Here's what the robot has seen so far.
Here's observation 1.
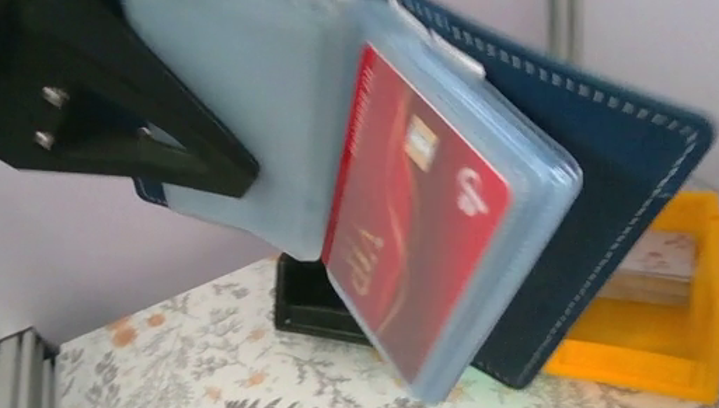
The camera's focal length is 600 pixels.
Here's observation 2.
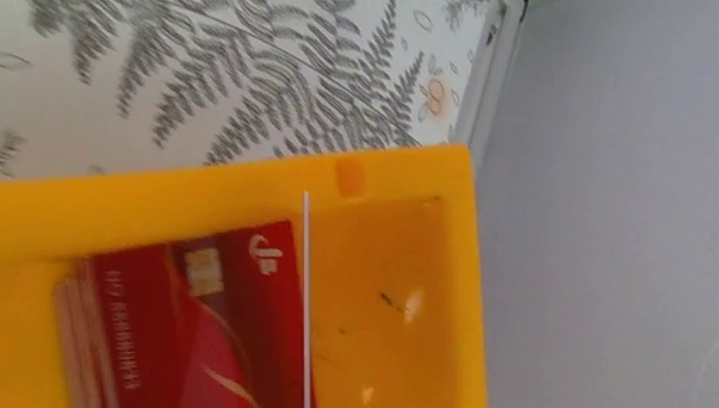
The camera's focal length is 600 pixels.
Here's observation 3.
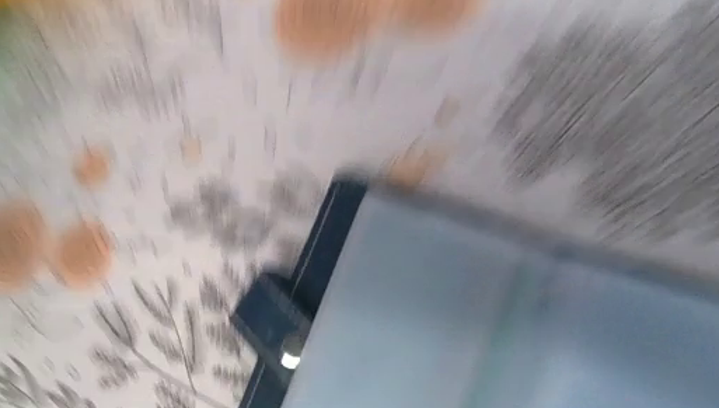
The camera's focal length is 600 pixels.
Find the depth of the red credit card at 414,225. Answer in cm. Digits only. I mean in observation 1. 15.1
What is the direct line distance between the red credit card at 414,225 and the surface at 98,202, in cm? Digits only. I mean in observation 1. 57.8
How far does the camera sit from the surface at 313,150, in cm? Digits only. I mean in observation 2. 20.1
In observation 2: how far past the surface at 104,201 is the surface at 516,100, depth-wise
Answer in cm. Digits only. 25.2
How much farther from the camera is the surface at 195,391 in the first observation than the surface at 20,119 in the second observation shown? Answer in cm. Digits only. 42.0
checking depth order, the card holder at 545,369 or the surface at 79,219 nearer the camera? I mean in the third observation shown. card holder at 545,369
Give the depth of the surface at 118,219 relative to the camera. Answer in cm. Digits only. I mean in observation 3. 23.7
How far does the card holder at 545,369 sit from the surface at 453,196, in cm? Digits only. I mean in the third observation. 6.2
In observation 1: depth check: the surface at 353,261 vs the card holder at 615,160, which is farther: surface at 353,261
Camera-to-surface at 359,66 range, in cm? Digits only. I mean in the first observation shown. 15.0
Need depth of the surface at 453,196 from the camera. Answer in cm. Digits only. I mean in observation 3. 20.5
